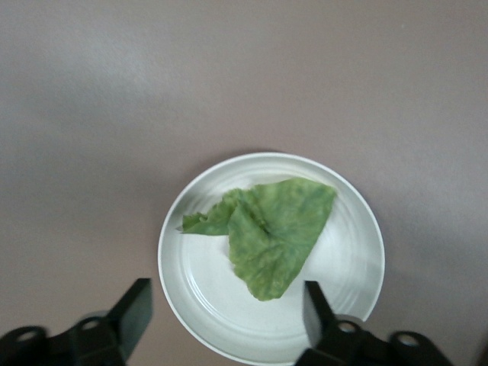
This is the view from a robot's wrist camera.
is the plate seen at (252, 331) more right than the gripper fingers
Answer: yep
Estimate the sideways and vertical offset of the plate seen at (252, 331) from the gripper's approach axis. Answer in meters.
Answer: right by 0.016 m / down by 0.088 m
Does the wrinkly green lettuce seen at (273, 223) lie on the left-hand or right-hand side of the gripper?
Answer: right
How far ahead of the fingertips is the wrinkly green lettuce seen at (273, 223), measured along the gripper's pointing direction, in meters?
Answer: around 0.094 m
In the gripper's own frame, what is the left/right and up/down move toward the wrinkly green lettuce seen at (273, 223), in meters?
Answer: right by 0.033 m / up by 0.022 m
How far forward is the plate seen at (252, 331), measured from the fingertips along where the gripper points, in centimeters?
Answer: around 11.2 cm
